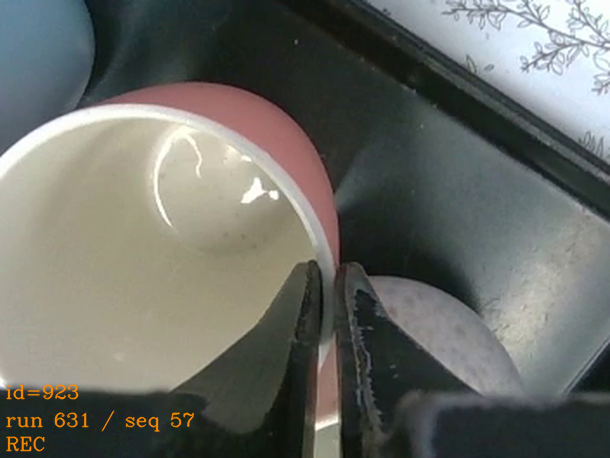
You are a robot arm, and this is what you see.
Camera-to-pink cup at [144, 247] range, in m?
0.195
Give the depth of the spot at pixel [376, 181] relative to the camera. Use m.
0.238
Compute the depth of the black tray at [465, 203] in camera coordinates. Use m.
0.239
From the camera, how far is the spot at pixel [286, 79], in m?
0.229
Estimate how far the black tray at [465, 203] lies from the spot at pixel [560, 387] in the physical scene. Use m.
0.083
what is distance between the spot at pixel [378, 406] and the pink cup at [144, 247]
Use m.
0.133
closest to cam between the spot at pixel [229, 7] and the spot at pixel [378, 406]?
spot at pixel [378, 406]
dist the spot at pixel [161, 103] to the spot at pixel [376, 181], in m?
0.119
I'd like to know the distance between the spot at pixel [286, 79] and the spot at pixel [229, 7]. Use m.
0.030
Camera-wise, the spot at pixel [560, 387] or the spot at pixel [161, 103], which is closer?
spot at pixel [161, 103]
